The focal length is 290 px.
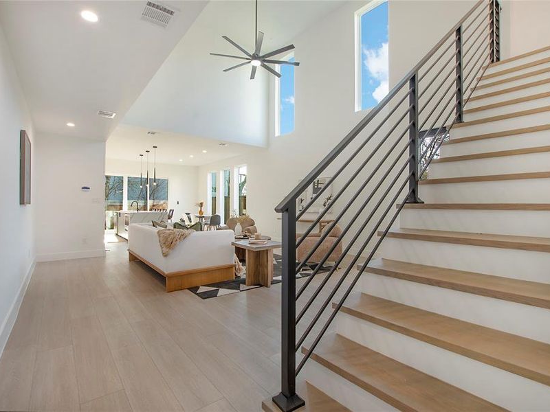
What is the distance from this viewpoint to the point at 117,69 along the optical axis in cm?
305

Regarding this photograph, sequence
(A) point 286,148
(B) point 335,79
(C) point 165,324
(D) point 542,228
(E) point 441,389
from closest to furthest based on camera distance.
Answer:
(E) point 441,389 → (D) point 542,228 → (C) point 165,324 → (B) point 335,79 → (A) point 286,148

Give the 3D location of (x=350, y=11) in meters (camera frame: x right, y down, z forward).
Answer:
(1.67, -4.30, 6.26)

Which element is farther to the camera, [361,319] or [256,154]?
[256,154]

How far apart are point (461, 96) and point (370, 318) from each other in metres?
2.17

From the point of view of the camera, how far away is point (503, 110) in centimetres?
231

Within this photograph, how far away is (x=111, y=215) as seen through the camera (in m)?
11.4

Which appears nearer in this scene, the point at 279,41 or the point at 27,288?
the point at 27,288

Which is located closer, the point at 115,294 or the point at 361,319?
the point at 361,319

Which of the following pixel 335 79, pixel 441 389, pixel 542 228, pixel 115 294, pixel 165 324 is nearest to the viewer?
pixel 441 389

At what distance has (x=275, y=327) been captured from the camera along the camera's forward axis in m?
2.60

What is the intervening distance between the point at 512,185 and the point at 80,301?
4.20 m

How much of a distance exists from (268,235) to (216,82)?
4497 millimetres

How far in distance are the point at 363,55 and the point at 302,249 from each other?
4394 millimetres

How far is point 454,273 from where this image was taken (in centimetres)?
151

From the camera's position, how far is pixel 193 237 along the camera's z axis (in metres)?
3.86

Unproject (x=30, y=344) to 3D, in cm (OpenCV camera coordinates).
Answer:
(-192, 109, 234)

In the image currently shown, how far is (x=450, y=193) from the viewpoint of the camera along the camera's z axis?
2.01 metres

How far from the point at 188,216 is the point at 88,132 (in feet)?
16.1

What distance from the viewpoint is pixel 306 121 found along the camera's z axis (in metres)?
7.38

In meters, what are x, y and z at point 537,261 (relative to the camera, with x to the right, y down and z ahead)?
(1.23, 0.26, 1.30)

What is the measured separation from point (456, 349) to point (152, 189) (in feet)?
40.9

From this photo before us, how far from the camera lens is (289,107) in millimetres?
8286
